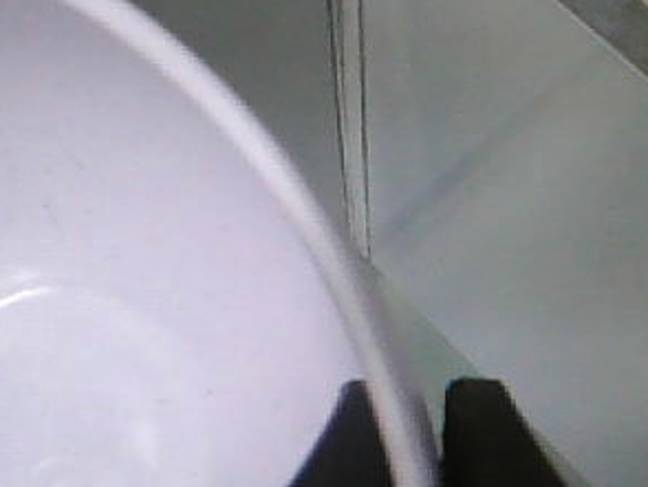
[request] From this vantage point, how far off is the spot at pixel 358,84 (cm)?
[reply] 80 centimeters
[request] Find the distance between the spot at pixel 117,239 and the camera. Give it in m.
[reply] 0.16 meters
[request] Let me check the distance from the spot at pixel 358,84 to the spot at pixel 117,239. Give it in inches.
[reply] 26 inches
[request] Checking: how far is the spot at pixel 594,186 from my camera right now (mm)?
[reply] 604 millimeters
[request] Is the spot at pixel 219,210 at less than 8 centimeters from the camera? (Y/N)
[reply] N
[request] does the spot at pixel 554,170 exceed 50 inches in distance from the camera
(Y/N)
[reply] N
